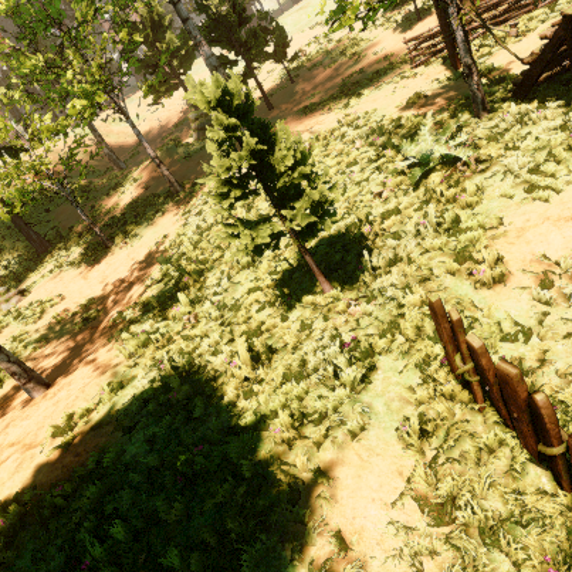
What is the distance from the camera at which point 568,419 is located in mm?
4200

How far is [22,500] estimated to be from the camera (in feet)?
20.0

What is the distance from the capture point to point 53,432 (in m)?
7.05

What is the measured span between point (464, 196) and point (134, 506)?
619cm

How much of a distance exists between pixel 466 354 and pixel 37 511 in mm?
5364

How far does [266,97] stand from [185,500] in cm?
2049

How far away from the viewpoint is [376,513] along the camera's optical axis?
14.1ft

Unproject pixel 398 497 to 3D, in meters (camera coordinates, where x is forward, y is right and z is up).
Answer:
(4.34, 1.07, -2.02)

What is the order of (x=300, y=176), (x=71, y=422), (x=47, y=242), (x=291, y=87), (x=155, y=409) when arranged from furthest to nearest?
(x=291, y=87), (x=47, y=242), (x=71, y=422), (x=155, y=409), (x=300, y=176)

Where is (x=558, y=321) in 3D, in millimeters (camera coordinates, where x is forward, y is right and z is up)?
(5006, 2988, -390)

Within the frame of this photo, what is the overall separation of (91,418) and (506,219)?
22.6 feet

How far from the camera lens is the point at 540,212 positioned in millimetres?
6173

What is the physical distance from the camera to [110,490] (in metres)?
5.44

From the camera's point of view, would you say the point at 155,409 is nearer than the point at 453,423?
No

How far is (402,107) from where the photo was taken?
41.8 ft

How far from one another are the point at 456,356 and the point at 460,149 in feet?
14.6

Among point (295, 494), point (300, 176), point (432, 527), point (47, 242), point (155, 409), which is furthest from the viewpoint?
point (47, 242)

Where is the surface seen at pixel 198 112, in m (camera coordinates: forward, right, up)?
(24.05, -4.66, 9.15)

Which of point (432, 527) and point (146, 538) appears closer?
point (432, 527)

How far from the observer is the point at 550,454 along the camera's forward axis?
3.44 metres

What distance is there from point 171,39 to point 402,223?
2243cm

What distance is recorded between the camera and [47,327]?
1322cm

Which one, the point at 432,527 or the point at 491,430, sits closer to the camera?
the point at 432,527
